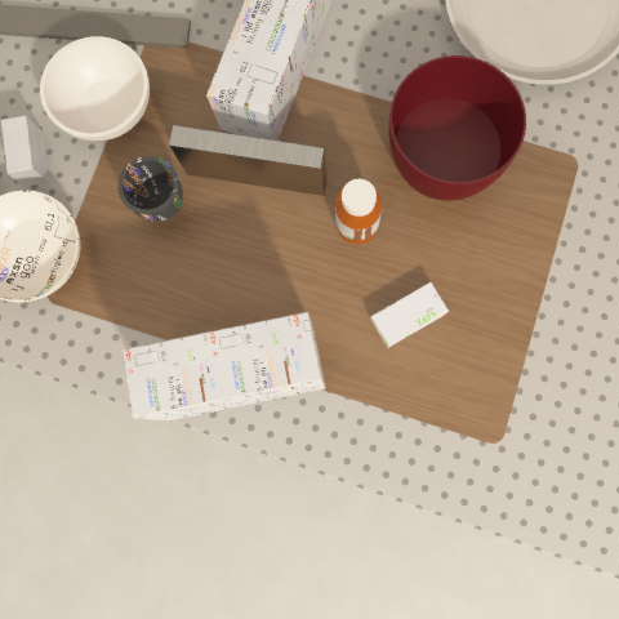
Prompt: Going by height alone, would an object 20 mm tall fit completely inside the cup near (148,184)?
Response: Yes.

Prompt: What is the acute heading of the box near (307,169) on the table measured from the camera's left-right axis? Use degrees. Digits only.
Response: 10

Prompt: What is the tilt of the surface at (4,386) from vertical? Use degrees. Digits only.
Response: 90

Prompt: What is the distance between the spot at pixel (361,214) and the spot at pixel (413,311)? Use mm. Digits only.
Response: 107

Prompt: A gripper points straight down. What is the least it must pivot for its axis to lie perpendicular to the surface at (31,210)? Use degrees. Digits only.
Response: 44

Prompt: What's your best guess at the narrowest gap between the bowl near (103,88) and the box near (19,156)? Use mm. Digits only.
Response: 19

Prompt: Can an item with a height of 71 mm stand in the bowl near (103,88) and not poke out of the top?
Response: No.

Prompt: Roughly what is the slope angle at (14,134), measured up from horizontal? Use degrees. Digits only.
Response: 0

